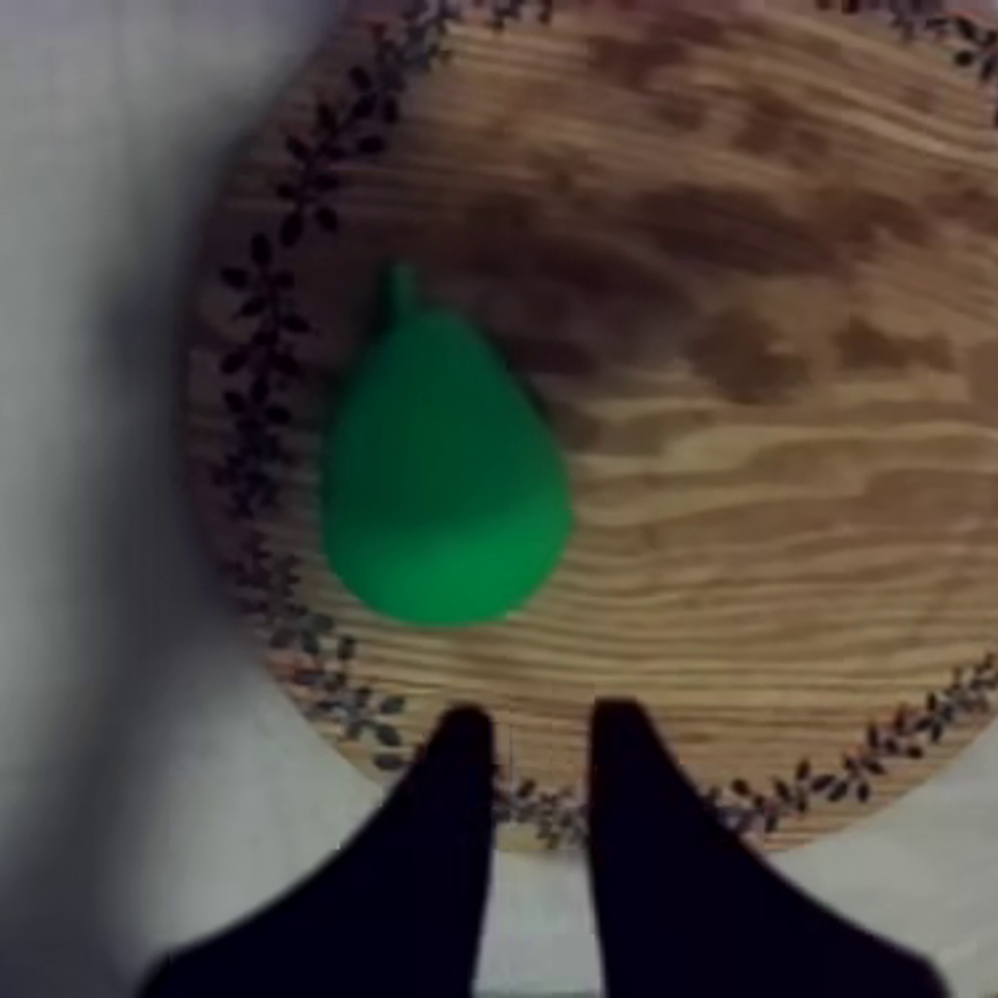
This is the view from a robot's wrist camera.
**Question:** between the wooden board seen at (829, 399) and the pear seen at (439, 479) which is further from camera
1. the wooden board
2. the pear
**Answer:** 1

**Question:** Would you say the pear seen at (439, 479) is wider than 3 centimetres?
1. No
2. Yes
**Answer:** 2

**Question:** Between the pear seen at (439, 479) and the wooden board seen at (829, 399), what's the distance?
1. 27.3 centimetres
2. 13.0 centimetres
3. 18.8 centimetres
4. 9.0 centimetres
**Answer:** 2

